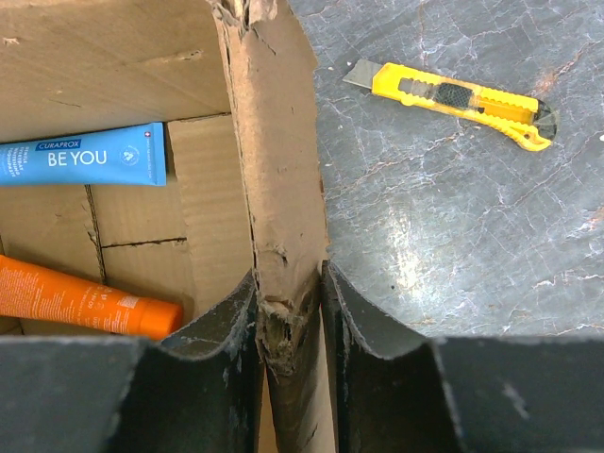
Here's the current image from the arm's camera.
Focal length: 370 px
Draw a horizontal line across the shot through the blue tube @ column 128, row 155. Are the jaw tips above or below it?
The jaw tips appear below the blue tube @ column 128, row 155 in the shot.

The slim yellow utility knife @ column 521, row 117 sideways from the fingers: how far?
Maybe 15.5 cm right.

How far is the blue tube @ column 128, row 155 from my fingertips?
17.8 cm away.

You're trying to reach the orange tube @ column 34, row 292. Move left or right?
Left!

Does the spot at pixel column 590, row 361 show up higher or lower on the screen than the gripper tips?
In the frame, the spot at pixel column 590, row 361 appears lower than the gripper tips.

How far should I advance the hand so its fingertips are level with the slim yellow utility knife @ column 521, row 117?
About 13.3 cm, forward only.

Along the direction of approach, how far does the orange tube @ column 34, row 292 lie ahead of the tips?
5.7 cm in the pointing direction.

